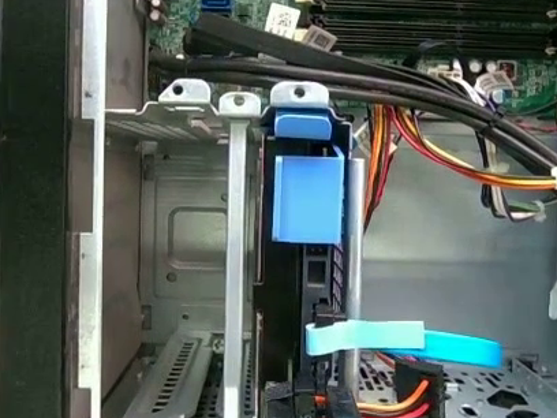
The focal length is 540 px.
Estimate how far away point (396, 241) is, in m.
0.322
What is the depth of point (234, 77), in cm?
24.0
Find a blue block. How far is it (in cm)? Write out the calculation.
Position in the image: (310, 183)
Edge pixels: (306, 242), (310, 158)
Span in the image = sqrt((310 - 306)^2 + (242 - 158)^2) = 84 px
Actual span: about 2.6 cm
Distance = focal length * actual span / span in the image = 540 * 2.6 / 84 = 16.7 cm
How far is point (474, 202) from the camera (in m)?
0.324
